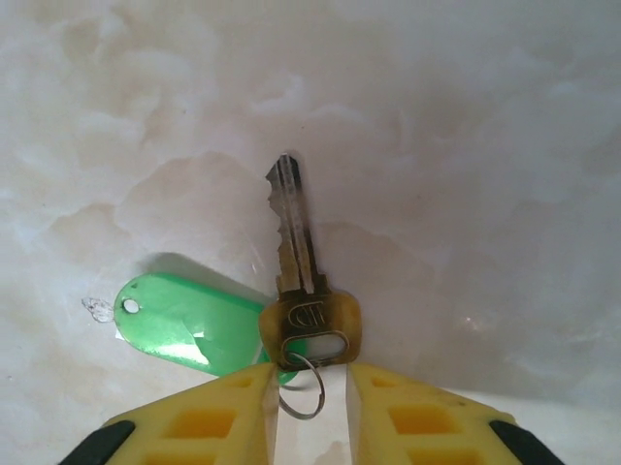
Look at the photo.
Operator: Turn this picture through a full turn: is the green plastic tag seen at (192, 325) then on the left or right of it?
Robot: left
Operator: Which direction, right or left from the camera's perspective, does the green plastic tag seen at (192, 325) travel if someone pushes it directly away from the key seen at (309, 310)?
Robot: left
